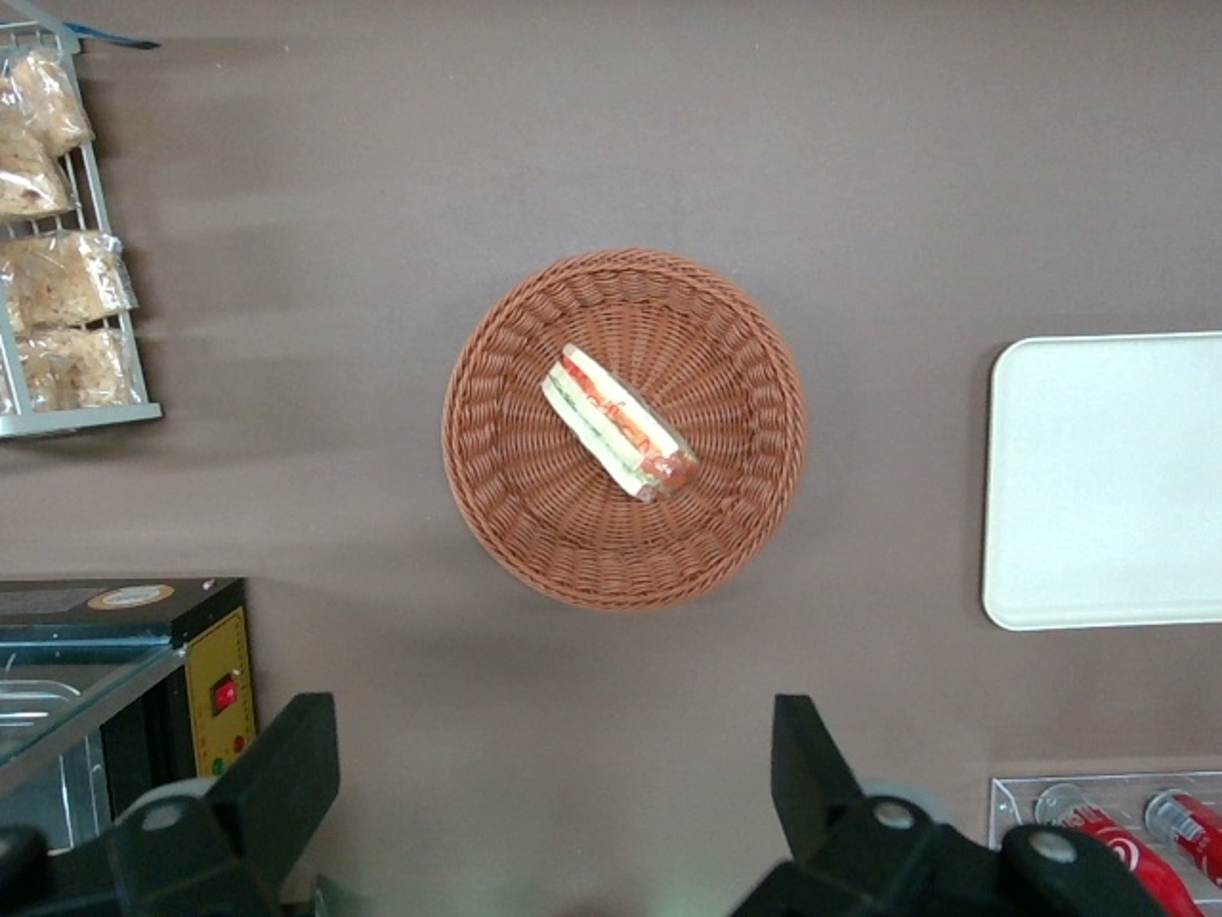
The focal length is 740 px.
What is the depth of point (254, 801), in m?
0.11
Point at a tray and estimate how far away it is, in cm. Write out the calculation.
Location: (1104, 430)
Opposite edges: (1101, 337), (1101, 625)
Size in the image = 625 - 337 = 288 px
Real size ≈ 25.3 cm
Distance = focal length × real size / size in the image = 740 × 25.3 / 288 = 65.0 cm
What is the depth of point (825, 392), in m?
0.62
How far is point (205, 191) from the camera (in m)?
0.58
